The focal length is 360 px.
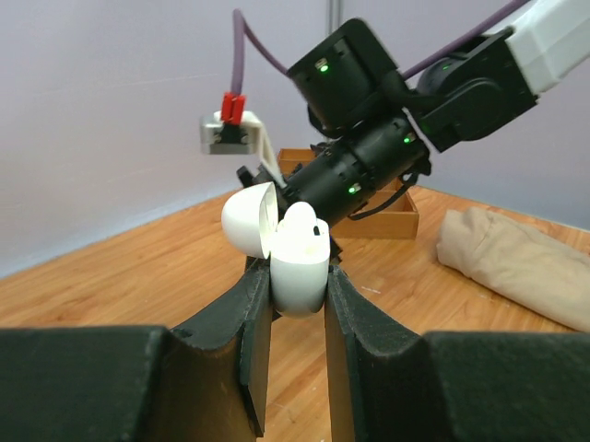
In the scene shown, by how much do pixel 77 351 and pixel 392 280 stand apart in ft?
1.630

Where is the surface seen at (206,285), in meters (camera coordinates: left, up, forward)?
(0.129, -0.085, 0.497)

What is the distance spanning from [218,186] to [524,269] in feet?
1.945

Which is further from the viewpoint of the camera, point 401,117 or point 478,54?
point 401,117

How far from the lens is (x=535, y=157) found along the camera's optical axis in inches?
27.53

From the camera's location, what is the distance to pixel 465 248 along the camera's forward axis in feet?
1.631

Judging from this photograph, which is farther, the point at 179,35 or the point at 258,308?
the point at 179,35

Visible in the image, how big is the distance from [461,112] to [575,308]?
311mm

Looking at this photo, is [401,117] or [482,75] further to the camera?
[401,117]

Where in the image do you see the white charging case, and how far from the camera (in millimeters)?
[300,267], 113 millimeters

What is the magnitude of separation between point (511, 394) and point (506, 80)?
0.915 feet

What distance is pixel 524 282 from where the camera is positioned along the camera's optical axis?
45.1 cm

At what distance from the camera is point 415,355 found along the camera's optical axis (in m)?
0.033

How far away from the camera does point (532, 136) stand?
0.691 meters

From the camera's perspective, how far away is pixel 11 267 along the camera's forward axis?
0.547 metres

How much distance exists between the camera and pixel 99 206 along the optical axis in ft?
2.035

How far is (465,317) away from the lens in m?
0.435

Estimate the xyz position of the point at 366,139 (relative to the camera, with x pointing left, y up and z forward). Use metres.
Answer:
(-0.052, 0.068, 0.287)
